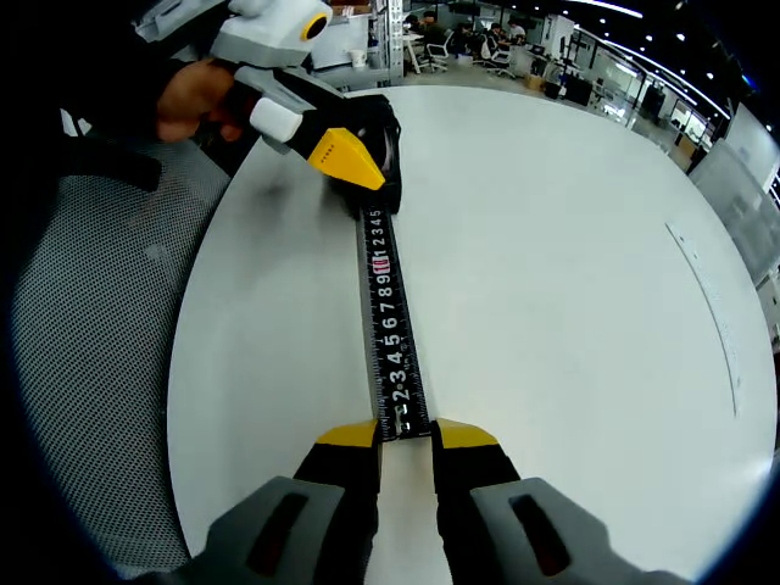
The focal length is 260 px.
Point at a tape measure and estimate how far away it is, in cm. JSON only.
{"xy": [399, 395], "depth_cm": 12.0}
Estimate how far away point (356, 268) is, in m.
0.175
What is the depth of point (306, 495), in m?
0.052
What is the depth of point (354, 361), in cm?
14.4
